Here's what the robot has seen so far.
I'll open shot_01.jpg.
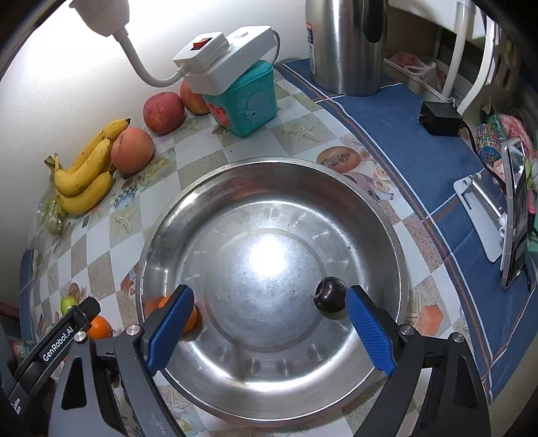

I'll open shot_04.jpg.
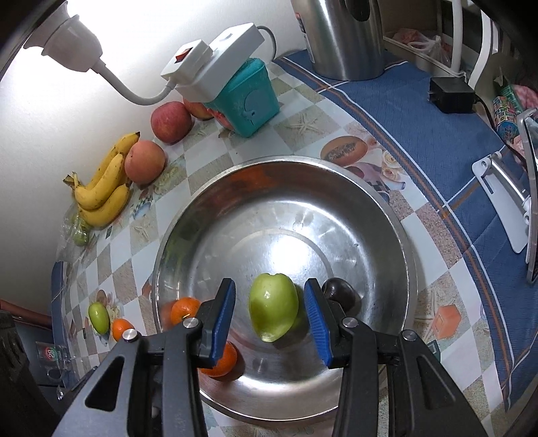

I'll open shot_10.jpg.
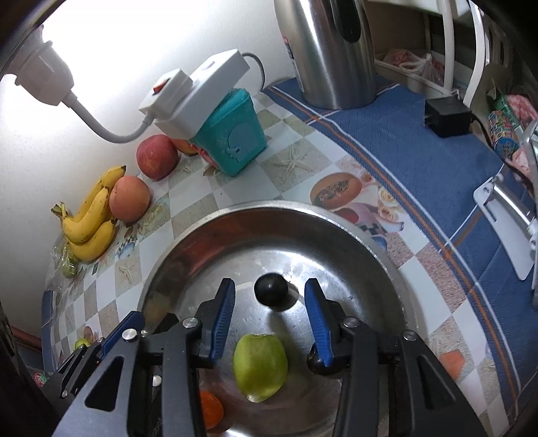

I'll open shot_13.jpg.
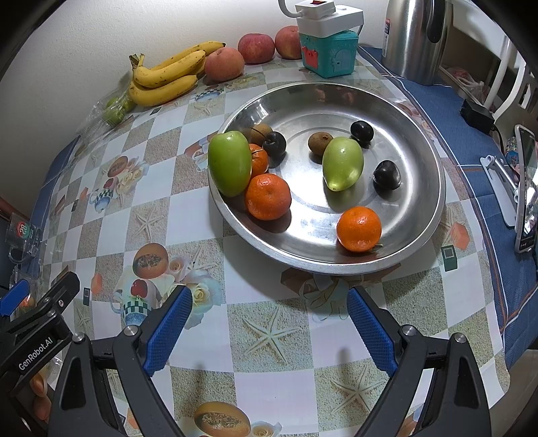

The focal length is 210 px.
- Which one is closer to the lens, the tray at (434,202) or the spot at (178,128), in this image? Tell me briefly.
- The tray at (434,202) is nearer.
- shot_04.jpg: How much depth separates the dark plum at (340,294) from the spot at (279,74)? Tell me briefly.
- 0.150 m farther.
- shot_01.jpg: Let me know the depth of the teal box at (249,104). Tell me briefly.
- It's 0.211 m away.
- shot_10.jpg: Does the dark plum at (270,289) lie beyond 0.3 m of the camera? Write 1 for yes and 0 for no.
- 0
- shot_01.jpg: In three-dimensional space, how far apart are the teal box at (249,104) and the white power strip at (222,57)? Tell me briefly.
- Around 0.074 m.
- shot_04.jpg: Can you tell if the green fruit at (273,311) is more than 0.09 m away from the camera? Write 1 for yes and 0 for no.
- 1
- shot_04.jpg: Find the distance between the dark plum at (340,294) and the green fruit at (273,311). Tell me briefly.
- That's roughly 0.049 m.
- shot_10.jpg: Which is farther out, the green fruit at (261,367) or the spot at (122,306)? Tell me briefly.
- The spot at (122,306) is the more distant one.
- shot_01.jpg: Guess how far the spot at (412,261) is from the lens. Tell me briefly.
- The spot at (412,261) sits about 0.159 m away.
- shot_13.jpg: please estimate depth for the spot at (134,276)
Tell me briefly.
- Somewhere near 0.191 m.
